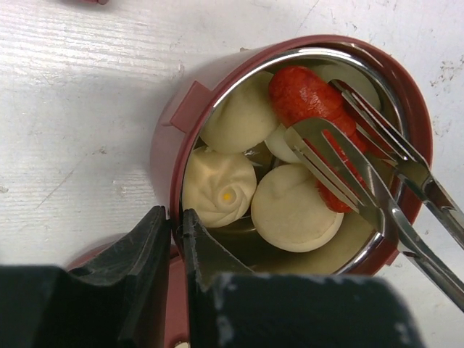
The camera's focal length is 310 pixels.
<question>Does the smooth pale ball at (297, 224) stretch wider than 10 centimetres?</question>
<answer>No</answer>
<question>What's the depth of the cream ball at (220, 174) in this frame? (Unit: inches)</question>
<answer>7.6 inches</answer>
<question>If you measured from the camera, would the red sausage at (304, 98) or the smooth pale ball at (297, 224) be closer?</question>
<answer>The red sausage</answer>
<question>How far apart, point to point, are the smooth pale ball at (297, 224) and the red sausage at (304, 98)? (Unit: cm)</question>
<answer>7.8 centimetres</answer>
